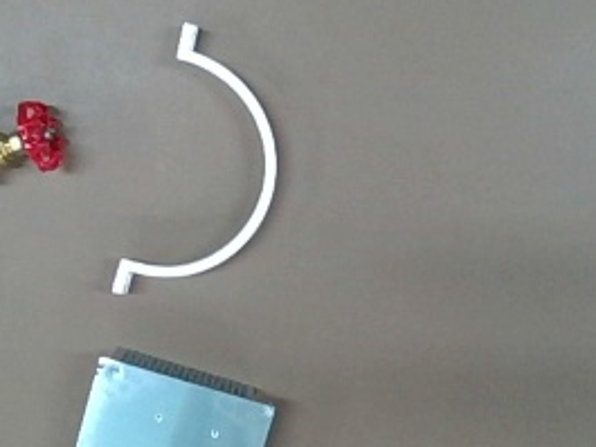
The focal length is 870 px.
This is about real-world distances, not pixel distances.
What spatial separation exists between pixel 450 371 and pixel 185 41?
1.014 feet

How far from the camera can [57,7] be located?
62.1 centimetres

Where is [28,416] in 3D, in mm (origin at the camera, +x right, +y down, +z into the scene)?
(-206, 147, 649)

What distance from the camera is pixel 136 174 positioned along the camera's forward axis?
2.079 ft

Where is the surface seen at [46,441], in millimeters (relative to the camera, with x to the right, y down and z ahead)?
(-193, 167, 651)

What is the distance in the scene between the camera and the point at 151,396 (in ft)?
2.02

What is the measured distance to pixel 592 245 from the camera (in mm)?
647

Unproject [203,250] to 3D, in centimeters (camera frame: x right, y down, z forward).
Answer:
(-7.0, 2.0, 64.1)

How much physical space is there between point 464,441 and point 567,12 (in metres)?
0.32

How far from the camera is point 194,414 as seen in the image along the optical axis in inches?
24.26

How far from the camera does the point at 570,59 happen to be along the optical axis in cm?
63.4

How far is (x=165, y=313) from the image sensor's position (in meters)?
0.64

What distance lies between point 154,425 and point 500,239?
28.5 centimetres

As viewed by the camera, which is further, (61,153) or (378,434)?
(378,434)

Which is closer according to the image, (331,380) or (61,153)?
(61,153)

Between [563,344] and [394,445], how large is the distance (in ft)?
0.48

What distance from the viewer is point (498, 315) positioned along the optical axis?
2.135 feet

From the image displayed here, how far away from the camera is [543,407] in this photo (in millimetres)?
658

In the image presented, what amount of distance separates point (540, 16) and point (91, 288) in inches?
14.95

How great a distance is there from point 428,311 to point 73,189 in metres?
0.28
